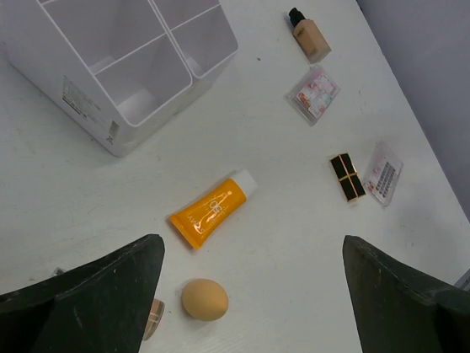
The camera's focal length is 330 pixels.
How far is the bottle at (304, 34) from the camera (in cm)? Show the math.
True size ≈ 4.0 cm
Opposite edges: (296, 40), (317, 28)
Apparent size = √((317 − 296)² + (40 − 28)²) = 24 px
Distance = focal length × true size / apparent size = 330 × 4.0 / 24 = 55.0 cm
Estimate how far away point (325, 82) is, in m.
0.569
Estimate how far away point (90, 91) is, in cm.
28.1
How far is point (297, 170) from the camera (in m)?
0.484
